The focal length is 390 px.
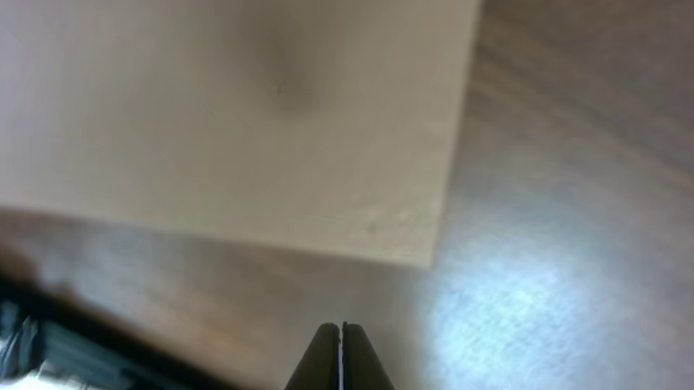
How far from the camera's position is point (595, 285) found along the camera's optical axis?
9.82 inches

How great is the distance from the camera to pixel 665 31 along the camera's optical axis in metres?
0.192

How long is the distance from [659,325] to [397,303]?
0.551 feet

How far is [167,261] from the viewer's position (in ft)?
1.012

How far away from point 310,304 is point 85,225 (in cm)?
19.2

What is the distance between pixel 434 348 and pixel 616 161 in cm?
17.5

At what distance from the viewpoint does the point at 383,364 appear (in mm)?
308

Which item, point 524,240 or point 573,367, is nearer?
point 524,240

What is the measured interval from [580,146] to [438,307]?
139mm

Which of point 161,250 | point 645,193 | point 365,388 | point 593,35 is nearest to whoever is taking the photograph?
point 365,388

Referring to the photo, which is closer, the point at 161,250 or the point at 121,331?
the point at 161,250

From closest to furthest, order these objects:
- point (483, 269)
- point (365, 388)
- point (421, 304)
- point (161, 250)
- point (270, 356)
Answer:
point (365, 388) → point (483, 269) → point (421, 304) → point (161, 250) → point (270, 356)

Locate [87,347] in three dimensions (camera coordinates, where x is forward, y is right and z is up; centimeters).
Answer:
(34.7, -23.4, -13.7)

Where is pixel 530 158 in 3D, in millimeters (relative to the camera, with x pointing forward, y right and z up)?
(226, 105, 21)

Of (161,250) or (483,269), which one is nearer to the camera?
(483,269)

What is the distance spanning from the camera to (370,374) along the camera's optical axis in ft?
0.220

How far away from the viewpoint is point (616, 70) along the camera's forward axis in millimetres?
202

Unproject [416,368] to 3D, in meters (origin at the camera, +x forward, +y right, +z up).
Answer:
(0.304, 0.054, -0.136)

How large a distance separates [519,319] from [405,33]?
7.96 inches

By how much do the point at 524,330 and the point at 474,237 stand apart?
0.082 meters

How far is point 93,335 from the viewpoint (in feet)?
1.146

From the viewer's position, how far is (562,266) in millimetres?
248

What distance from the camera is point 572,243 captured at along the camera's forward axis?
24.1cm
